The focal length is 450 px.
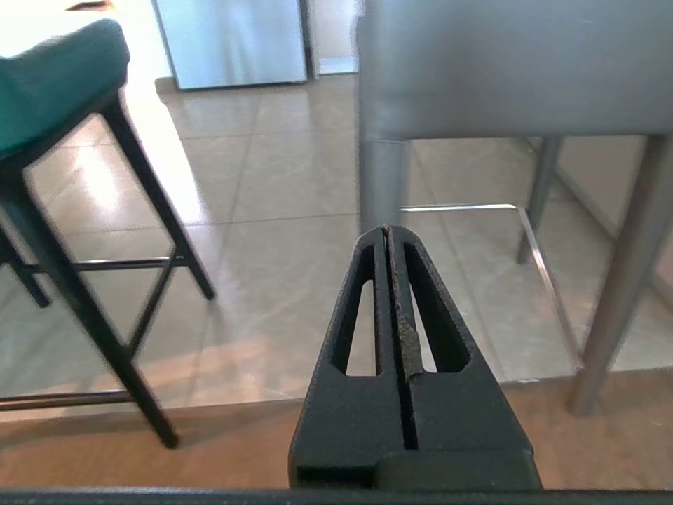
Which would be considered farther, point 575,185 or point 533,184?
point 575,185

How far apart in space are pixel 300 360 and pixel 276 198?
615 millimetres

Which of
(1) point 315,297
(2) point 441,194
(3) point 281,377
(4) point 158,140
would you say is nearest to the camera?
(3) point 281,377

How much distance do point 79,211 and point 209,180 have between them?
1.288ft

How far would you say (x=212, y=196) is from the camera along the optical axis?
141.1 cm

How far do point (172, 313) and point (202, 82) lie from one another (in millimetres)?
1459

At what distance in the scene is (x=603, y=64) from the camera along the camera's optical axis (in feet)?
1.38

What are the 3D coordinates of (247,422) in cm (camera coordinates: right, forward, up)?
(-15.8, 80.9, -30.4)

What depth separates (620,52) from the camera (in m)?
0.41

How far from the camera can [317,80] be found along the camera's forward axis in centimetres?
217.5

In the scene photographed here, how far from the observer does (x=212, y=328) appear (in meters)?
0.99

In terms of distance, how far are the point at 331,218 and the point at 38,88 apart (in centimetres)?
85.0

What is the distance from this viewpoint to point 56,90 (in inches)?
20.62

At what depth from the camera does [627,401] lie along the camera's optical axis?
2.584ft

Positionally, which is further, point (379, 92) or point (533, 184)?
point (533, 184)

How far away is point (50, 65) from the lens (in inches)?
20.56

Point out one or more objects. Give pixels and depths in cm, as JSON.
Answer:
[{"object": "grey stool", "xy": [552, 71], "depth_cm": 42.6}]

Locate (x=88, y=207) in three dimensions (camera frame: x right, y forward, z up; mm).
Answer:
(-749, 1385, 135)
